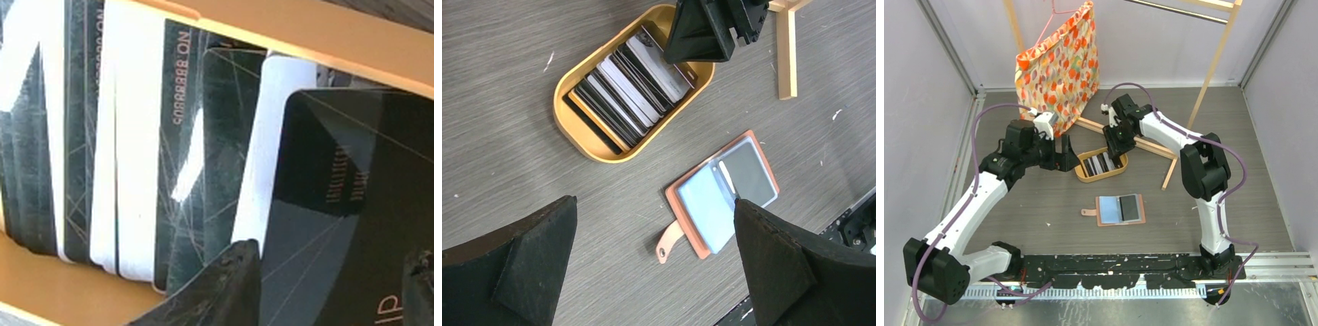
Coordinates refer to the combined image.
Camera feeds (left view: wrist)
(1) Say the depth of the black VIP card at (361,201).
Solution: 15.7 cm, roughly.
(2) How much extra depth does the point at (54,42) have over the point at (355,19)?
Solution: That's about 3.0 cm.
(3) I want to know how far the point at (422,5) is from the camera.
Solution: It's 15.4 cm away.
(4) In terms of depth, which comes first from the camera: the point at (67,112) or the point at (226,28)?
Solution: The point at (226,28).
(5) Depth estimate for the point at (132,178), please.
Solution: 18.6 cm, roughly.
(6) distance from the point at (132,178) to the black VIP card at (361,201)?
Solution: Around 6.4 cm, point to point.
(7) What's the depth to the point at (60,227)?
Solution: I'd say 20.6 cm.
